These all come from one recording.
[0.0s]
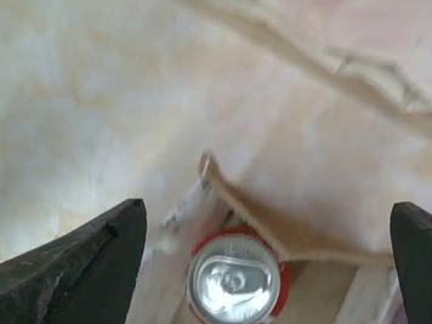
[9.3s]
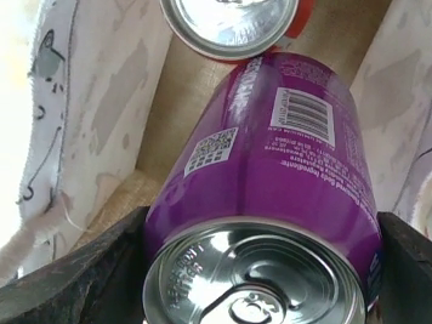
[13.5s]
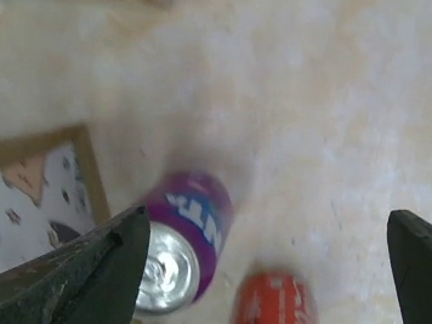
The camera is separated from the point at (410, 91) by 0.329 metres.
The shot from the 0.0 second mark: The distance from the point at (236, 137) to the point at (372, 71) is 0.136 metres.
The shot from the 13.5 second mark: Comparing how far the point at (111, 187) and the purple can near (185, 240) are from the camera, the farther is the point at (111, 187).
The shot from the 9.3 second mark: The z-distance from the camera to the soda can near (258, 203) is 0.104 metres.
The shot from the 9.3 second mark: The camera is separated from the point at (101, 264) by 0.101 metres.
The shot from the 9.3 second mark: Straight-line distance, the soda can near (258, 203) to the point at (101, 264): 0.035 metres.
